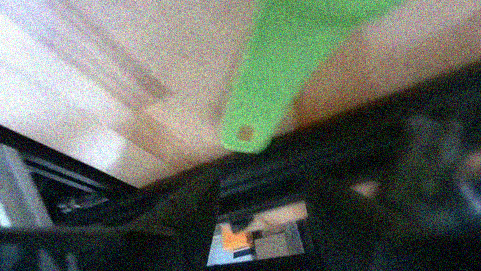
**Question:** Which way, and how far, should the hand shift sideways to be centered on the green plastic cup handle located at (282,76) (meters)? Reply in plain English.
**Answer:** Estimate: 0.01 m right.

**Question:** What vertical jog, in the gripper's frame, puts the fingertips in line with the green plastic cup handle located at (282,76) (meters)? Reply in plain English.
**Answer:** About 0.04 m up.

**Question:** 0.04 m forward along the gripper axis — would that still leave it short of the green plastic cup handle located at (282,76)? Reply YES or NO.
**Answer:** NO

